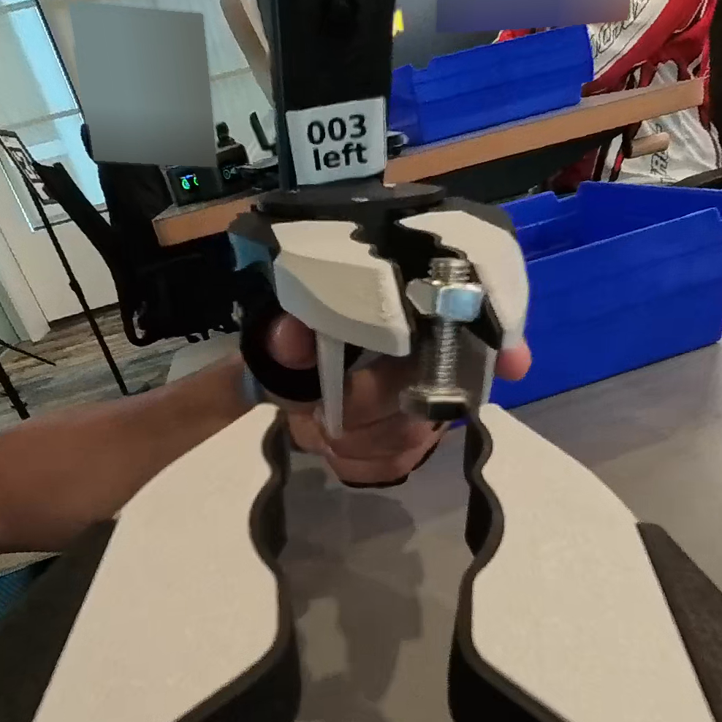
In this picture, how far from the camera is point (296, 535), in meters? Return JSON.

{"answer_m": 0.334}

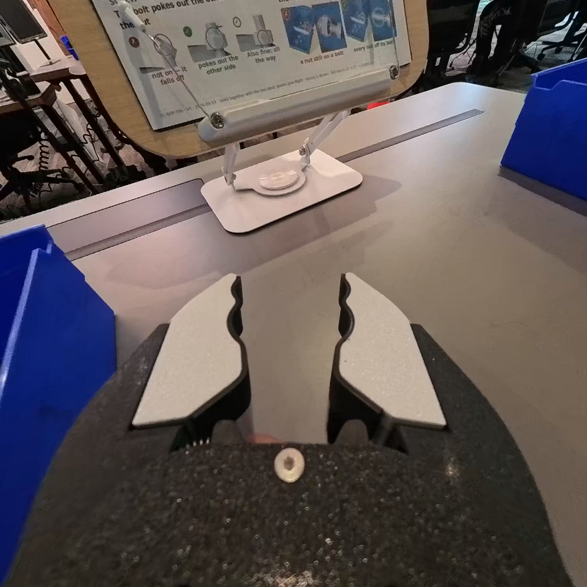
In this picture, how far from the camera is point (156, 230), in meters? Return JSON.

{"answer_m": 0.352}

